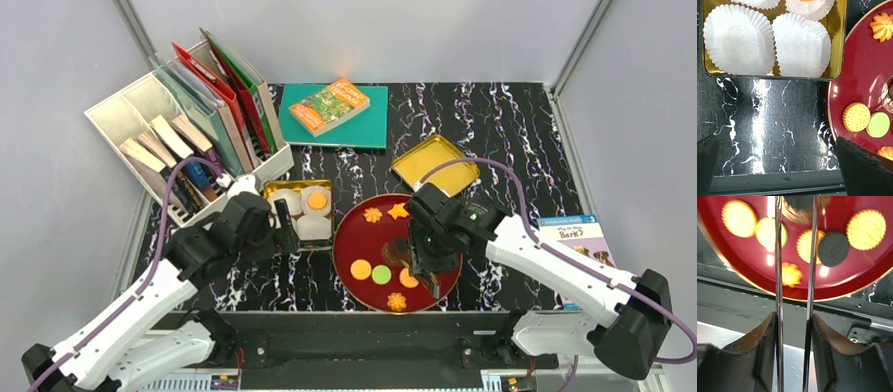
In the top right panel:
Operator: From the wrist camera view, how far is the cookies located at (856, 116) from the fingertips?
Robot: about 21.2 cm
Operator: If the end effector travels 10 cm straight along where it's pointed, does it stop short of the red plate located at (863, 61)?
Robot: yep
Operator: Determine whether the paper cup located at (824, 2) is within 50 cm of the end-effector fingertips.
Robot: yep
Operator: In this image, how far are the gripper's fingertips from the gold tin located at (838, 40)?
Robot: about 18.0 cm
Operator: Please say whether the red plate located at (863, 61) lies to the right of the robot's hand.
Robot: yep
